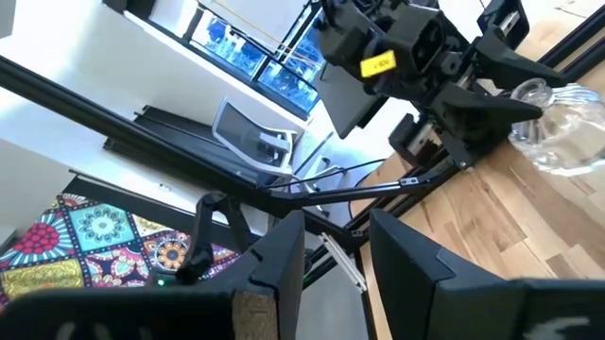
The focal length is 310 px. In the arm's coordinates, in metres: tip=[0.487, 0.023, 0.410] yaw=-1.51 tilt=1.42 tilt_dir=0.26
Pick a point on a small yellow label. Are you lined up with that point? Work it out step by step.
Small yellow label: pixel (378, 64)
Going straight down, the gripper lands: below the image
Error right in the image ~ 0.024 m
Error up in the image ~ 0.250 m
Image right, in the arm's axes = (cos(yaw), sin(yaw)) = (cos(-1.51), sin(-1.51)) = (0.061, -0.998)
Image up, in the arm's axes = (-sin(yaw), cos(yaw)) = (0.998, 0.061)
Move = error right * image right + error up * image up = 0.024 * (0.061, -0.998) + 0.250 * (0.998, 0.061) = (0.251, -0.009) m
Target = tip + move = (0.487, 0.023) + (0.251, -0.009) = (0.738, 0.014) m
Length of the move = sqrt(0.251**2 + (-0.009)**2) = 0.251 m
Lined up (within 0.02 m)? 0.251 >= 0.02, so no
